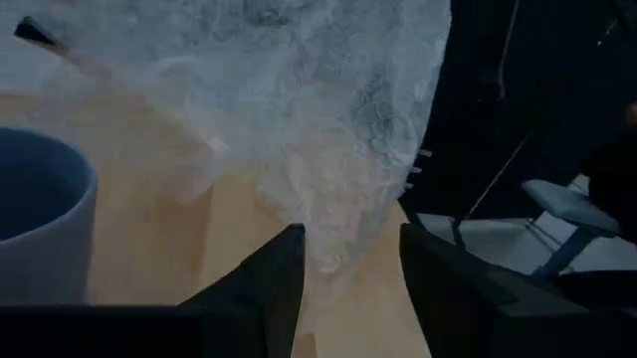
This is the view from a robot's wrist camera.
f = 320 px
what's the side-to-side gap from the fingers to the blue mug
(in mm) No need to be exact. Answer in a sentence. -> The TCP must translate sideways to align with the blue mug, by 160 mm to the left.
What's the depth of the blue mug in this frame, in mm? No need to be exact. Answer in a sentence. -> In this image, the depth of the blue mug is roughly 174 mm.
